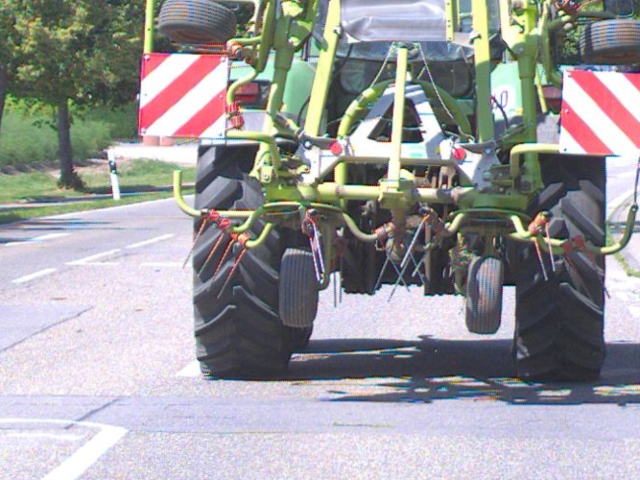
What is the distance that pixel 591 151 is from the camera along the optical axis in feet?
51.9

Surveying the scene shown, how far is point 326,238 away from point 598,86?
1528 millimetres

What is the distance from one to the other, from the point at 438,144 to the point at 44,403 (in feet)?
8.36

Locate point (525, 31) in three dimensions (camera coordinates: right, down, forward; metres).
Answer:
(1.03, -1.05, 16.50)

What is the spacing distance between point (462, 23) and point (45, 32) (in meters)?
60.0

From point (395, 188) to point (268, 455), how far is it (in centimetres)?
242

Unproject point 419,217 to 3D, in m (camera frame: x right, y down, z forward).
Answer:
(0.52, -0.12, 17.16)

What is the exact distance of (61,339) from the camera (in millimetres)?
22466

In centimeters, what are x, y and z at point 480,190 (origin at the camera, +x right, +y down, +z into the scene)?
(89, -27, 1825)

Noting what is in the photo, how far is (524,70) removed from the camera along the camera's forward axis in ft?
59.4

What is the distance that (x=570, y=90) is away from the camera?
17374mm

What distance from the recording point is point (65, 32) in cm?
7434

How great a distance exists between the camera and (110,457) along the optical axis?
1442 centimetres

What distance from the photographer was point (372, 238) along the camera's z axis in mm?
16367

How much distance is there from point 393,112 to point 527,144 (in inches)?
37.9

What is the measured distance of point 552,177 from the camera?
53.6 feet

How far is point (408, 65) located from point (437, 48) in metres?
0.22

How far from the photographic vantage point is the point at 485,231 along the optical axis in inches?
643
